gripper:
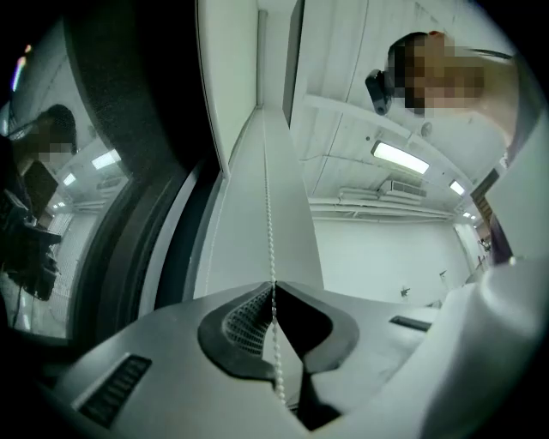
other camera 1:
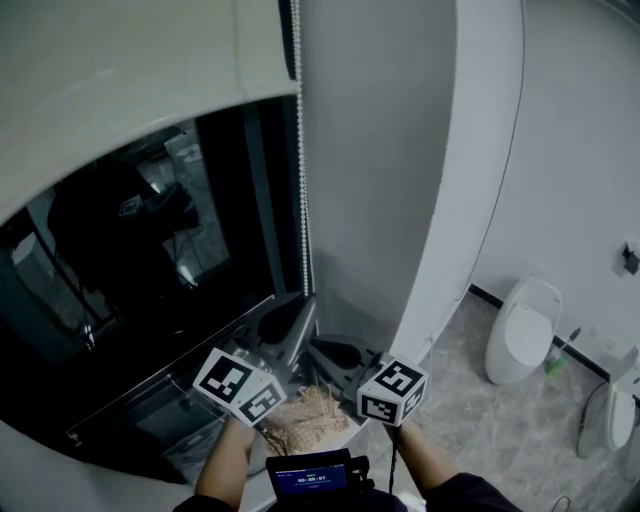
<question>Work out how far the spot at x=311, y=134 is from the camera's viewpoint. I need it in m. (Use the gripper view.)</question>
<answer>1.35</answer>
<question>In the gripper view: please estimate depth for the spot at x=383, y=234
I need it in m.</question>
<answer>2.18</answer>
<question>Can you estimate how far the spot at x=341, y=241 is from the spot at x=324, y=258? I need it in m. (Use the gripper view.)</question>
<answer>0.47</answer>
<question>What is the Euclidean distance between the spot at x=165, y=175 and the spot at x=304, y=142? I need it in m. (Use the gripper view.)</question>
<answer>1.65</answer>
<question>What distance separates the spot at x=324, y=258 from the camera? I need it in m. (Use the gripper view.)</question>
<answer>2.02</answer>
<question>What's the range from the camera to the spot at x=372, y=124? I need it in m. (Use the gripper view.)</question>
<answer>1.16</answer>
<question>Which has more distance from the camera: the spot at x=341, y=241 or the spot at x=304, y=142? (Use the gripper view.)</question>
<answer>spot at x=341, y=241</answer>
